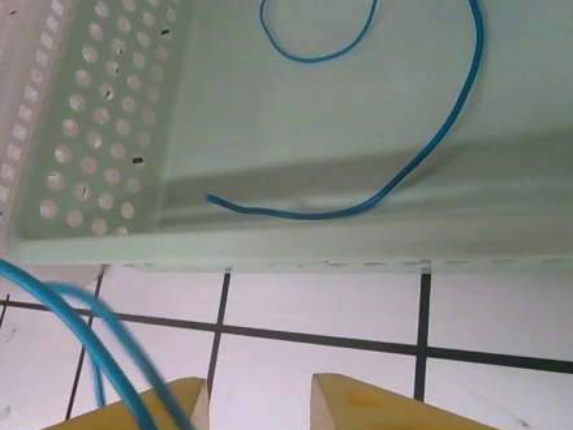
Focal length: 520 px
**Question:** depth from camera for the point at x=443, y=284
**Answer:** 20.3 cm.

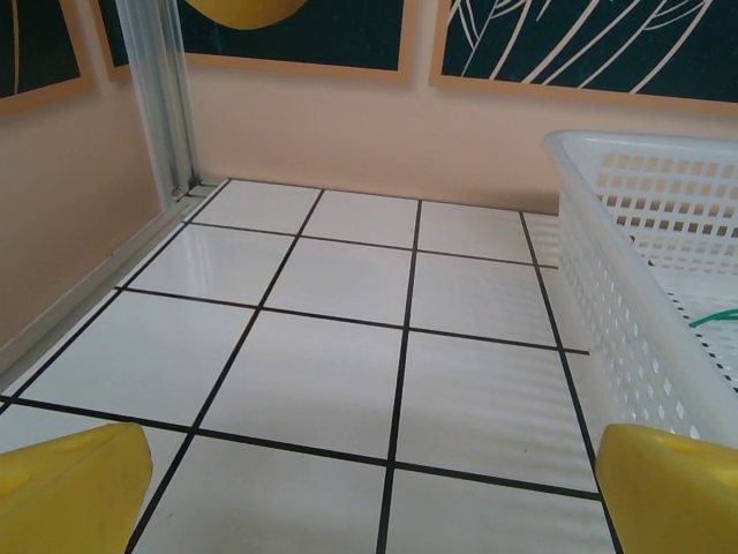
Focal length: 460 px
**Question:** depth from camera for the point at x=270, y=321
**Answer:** 29.8 cm.

